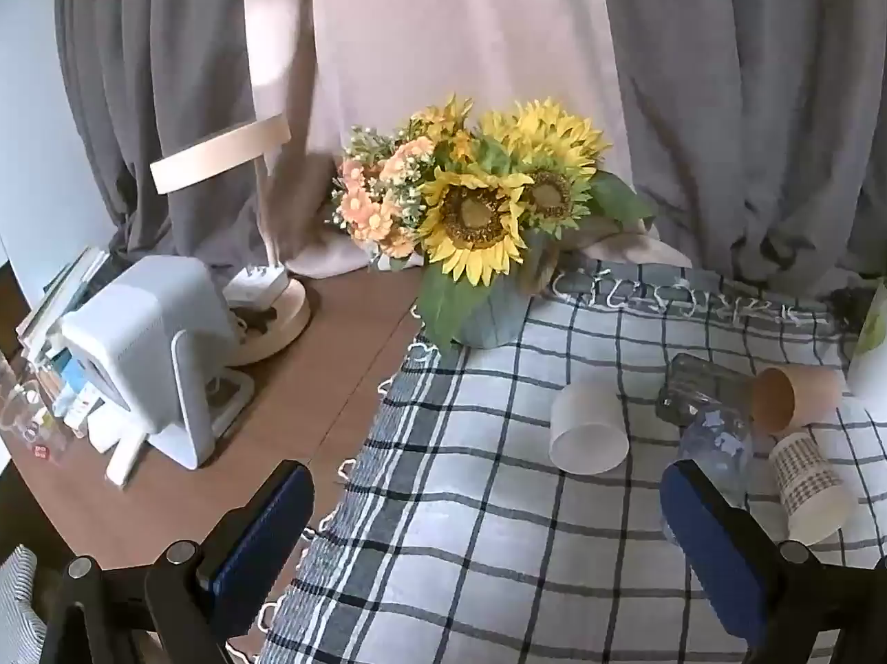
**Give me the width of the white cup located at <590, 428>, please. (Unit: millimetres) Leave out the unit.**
62

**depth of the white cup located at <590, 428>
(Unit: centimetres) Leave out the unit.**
32.8

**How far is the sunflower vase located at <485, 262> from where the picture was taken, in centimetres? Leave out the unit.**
33.4

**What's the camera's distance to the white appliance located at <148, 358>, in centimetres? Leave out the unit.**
28.2

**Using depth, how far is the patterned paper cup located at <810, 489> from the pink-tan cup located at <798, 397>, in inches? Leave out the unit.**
4.2

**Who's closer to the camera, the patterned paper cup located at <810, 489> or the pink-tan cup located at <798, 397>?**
patterned paper cup

